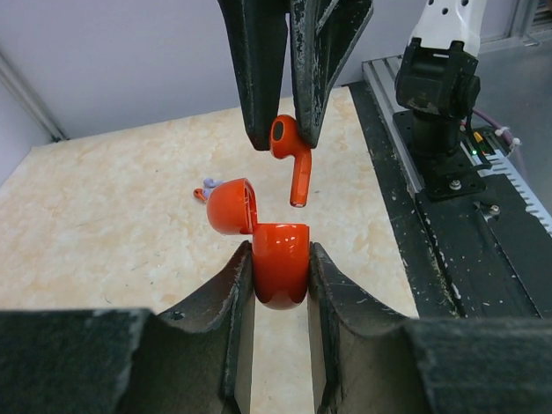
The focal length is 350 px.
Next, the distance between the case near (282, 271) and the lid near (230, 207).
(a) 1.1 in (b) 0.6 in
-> (a) 1.1 in
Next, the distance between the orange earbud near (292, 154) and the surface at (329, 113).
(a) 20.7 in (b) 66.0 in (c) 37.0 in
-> (a) 20.7 in
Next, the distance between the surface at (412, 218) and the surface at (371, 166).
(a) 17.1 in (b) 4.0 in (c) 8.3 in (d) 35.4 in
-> (b) 4.0 in
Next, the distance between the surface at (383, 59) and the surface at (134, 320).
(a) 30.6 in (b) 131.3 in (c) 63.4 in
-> (a) 30.6 in
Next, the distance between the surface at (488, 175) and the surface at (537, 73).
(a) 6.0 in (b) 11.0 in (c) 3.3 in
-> (b) 11.0 in
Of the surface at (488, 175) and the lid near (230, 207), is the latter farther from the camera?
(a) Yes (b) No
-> (b) No
